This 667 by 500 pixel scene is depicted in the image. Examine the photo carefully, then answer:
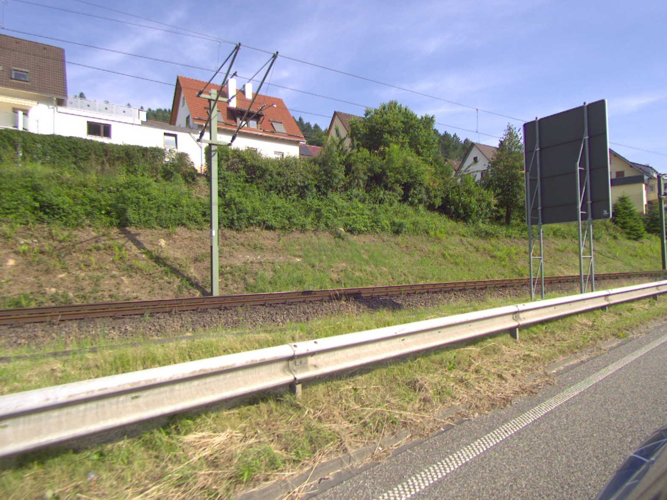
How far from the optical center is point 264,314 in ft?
34.5

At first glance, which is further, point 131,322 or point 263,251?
point 263,251

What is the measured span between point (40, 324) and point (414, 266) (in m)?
18.3

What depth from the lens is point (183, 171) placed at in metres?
23.1

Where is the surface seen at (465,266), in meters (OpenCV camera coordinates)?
(7.81, 0.97, 25.59)

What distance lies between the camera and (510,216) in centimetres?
3473

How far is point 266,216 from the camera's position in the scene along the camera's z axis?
2181 centimetres

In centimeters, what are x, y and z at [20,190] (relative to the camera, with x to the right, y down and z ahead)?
(-1303, -240, 1670)

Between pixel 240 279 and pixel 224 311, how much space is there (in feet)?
22.4

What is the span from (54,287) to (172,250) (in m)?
4.92

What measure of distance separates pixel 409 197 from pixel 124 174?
728 inches

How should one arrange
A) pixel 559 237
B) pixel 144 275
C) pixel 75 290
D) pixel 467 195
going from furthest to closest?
pixel 559 237, pixel 467 195, pixel 144 275, pixel 75 290

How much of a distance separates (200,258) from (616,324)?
14555mm

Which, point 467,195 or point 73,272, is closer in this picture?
point 73,272

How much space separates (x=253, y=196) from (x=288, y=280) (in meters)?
6.78

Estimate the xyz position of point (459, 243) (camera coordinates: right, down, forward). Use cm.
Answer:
(822, -39, 2830)

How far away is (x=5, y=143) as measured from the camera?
1848cm

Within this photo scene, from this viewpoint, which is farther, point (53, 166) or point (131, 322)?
point (53, 166)

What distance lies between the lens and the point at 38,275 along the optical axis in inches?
551

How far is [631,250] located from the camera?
132ft

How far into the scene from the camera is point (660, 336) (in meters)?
7.74

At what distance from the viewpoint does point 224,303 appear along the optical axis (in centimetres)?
1100

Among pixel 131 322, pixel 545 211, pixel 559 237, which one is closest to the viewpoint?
pixel 131 322
